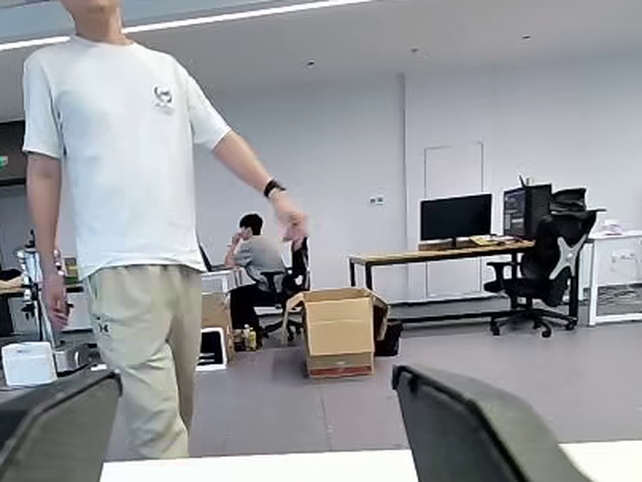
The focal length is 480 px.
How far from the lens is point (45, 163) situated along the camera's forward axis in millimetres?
1080

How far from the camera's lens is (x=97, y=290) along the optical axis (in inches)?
42.76

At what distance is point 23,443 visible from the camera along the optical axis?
59mm

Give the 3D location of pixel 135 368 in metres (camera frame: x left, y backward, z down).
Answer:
(0.437, -1.073, 0.297)

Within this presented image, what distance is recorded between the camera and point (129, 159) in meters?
1.099

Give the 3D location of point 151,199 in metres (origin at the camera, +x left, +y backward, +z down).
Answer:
(0.393, -1.120, -0.095)

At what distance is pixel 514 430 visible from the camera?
0.067 meters

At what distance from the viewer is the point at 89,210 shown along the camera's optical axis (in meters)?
1.087

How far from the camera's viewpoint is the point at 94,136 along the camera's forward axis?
42.40 inches

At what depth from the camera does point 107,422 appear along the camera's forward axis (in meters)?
0.086

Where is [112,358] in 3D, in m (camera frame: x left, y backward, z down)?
(0.499, -1.083, 0.277)

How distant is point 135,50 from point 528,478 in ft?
4.162

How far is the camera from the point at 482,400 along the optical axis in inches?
2.90
